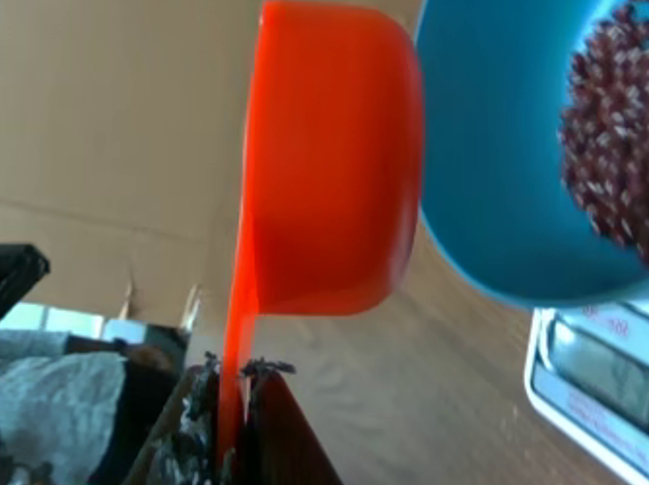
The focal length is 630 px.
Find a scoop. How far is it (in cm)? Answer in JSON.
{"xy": [335, 111], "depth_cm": 9.9}
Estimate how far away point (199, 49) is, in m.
0.96
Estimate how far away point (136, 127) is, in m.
0.96
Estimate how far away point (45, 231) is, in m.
0.97
